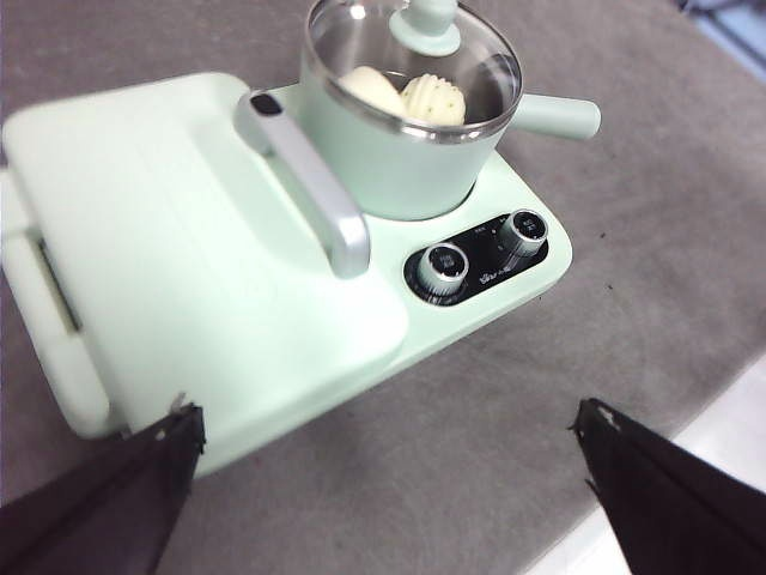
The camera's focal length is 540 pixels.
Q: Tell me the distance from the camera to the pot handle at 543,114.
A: 0.428 metres
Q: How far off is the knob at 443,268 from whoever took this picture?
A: 0.372 metres
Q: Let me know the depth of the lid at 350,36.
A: 0.393 metres
